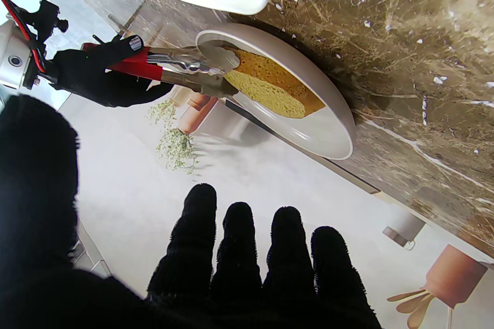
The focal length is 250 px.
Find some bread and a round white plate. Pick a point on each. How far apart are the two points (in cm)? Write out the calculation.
Bread: pixel (259, 78), depth ≈ 29.4 cm
Round white plate: pixel (320, 133), depth ≈ 35.1 cm
Difference across the image ≈ 10.9 cm
Depth difference = 35.1 - 29.4 = 5.7 cm
Distance = √(difference across the image² + depth difference²) = √(10.9² + 5.7²) = 12.3 cm
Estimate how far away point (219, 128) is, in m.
0.796
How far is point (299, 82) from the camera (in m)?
0.262
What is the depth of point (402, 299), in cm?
50.1
